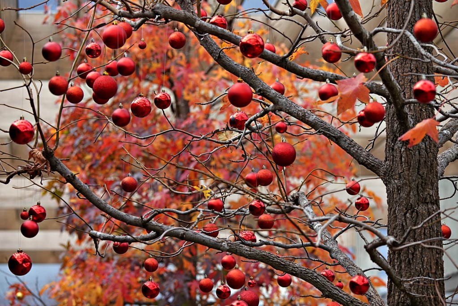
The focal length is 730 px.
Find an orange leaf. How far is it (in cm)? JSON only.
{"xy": [421, 132], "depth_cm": 213.5}
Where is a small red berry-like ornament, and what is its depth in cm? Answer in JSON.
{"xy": [251, 45], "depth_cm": 227.7}
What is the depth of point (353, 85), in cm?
212.2
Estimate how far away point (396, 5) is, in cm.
280.2
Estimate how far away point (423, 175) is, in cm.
260.4
